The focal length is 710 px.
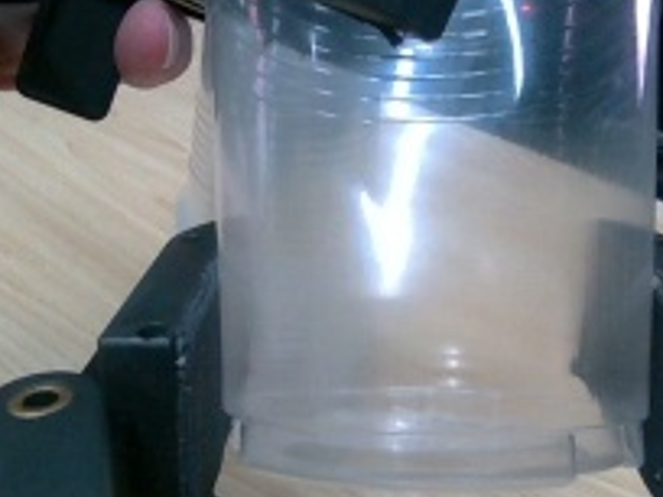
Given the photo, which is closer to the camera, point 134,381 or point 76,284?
point 134,381

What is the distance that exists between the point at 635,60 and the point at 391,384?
0.150 feet

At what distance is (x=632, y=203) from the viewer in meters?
0.081

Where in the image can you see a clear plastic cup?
[433,258]

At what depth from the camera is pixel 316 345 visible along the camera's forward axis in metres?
0.078

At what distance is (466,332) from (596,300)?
0.62 inches

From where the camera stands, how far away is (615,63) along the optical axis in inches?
3.04

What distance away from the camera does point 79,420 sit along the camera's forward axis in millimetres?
67

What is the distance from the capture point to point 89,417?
2.65 inches

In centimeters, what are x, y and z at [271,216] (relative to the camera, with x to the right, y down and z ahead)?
(-0.7, -0.4, 8.0)

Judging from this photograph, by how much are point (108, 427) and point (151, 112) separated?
0.474 m

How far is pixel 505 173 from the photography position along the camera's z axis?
0.076 metres

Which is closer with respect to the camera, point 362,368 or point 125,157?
point 362,368

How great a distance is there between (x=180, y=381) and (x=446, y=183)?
3.5 centimetres

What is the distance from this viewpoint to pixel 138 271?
0.360 metres

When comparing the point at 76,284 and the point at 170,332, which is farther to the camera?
the point at 76,284

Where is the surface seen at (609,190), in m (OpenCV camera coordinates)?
(0.031, -0.007, 0.079)

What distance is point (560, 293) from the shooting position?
77 mm
